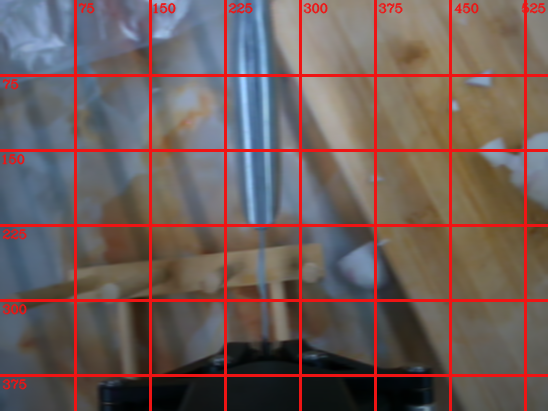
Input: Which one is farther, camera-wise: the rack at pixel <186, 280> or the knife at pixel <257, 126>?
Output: The rack.
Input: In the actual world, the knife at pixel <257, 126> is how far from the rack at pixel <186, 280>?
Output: 18.0 cm.
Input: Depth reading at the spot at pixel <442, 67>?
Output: 32.1 cm.
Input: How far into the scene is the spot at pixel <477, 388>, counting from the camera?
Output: 30.5 cm.
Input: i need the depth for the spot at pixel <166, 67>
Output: 34.5 cm.
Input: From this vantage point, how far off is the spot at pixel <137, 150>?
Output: 34.1 cm.
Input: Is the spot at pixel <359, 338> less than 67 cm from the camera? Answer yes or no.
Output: Yes.
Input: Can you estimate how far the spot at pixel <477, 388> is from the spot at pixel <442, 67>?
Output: 19.4 cm.
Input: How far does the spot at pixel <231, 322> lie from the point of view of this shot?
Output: 32.9 cm.
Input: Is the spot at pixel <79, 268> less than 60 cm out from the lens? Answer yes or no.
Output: Yes.
